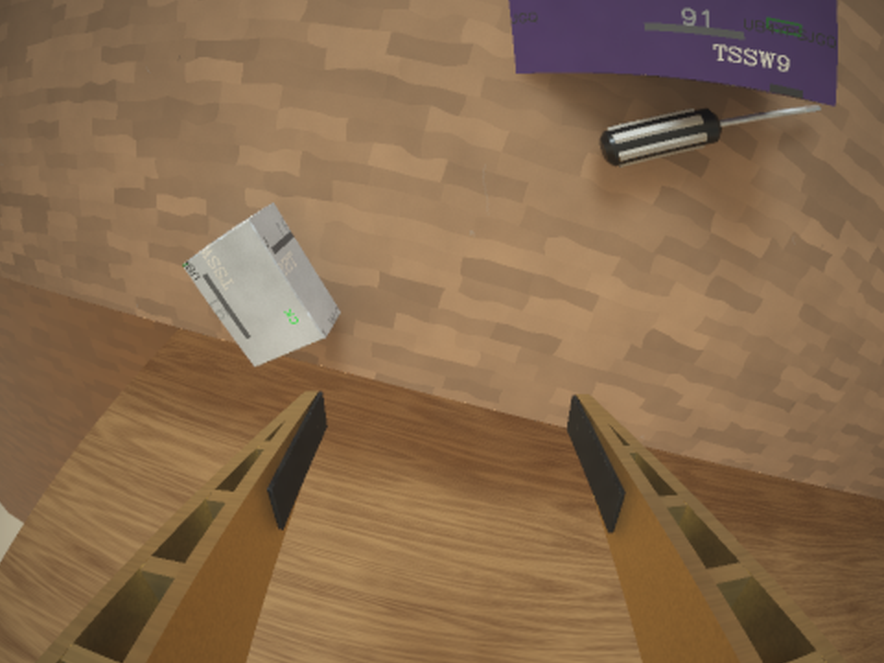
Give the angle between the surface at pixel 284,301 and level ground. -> Approx. 1 degree
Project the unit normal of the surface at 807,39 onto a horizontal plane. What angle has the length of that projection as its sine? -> Approx. 24 degrees
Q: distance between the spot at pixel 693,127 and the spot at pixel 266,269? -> Approx. 214 mm
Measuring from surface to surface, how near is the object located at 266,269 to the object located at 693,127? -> Approx. 163 mm
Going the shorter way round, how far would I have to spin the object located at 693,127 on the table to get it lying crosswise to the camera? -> Approx. 23 degrees
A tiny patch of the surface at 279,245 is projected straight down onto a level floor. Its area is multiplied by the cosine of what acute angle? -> Approx. 89 degrees
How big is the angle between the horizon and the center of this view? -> Approx. 57 degrees
